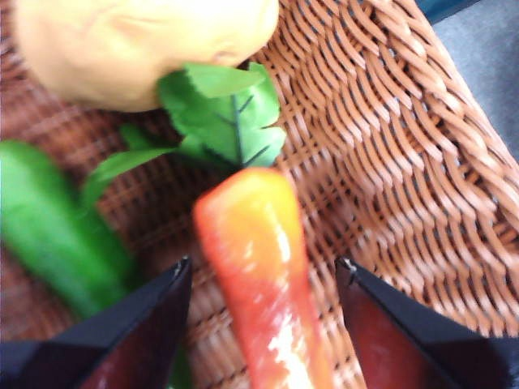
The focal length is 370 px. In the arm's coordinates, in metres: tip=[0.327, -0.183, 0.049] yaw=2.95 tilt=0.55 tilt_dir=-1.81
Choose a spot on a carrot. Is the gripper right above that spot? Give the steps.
Carrot: pixel (260, 275)
Spot straight below the gripper: (265, 269)
Gap right in the picture ≈ -0.002 m
Gap up in the picture ≈ -0.001 m
Picture right, in the arm's axes = (cos(yaw), sin(yaw)) = (cos(2.95), sin(2.95)) = (-0.982, 0.190)
Picture up, in the arm's axes = (-sin(yaw), cos(yaw)) = (-0.190, -0.982)
Move = gap right · picture right + gap up · picture up = -0.002 · (-0.982, 0.190) + (-0.001) · (-0.190, -0.982) = (0.002, 0.001) m
New position = tip + move = (0.327, -0.183) + (0.002, 0.001) = (0.329, -0.182) m
Distance to move = √(0.002² + 0.001²) = 0.002 m
Lined up (within 0.02 m)? 0.002 < 0.02, so yes
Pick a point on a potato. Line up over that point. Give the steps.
Potato: pixel (139, 49)
Spot straight below the gripper: (265, 269)
Gap right in the picture ≈ -0.041 m
Gap up in the picture ≈ 0.070 m
Picture right, in the arm's axes = (cos(yaw), sin(yaw)) = (cos(2.95), sin(2.95)) = (-0.982, 0.190)
Picture up, in the arm's axes = (-sin(yaw), cos(yaw)) = (-0.190, -0.982)
Move = gap right · picture right + gap up · picture up = -0.041 · (-0.982, 0.190) + 0.070 · (-0.190, -0.982) = (0.027, -0.077) m
New position = tip + move = (0.327, -0.183) + (0.027, -0.077) = (0.354, -0.260) m
Distance to move = √(0.027² + (-0.077)²) = 0.082 m
Lined up before the move (within 0.02 m)? 0.082 ≥ 0.02, so no
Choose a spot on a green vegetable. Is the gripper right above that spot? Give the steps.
Green vegetable: pixel (49, 218)
Spot straight below the gripper: (265, 269)
Gap right in the picture ≈ -0.076 m
Gap up in the picture ≈ 0.018 m
Picture right, in the arm's axes = (cos(yaw), sin(yaw)) = (cos(2.95), sin(2.95)) = (-0.982, 0.190)
Picture up, in the arm's axes = (-sin(yaw), cos(yaw)) = (-0.190, -0.982)
Move = gap right · picture right + gap up · picture up = -0.076 · (-0.982, 0.190) + 0.018 · (-0.190, -0.982) = (0.071, -0.032) m
New position = tip + move = (0.327, -0.183) + (0.071, -0.032) = (0.398, -0.215) m
Distance to move = √(0.071² + (-0.032)²) = 0.078 m
Lined up (within 0.02 m)? 0.078 ≥ 0.02, so no
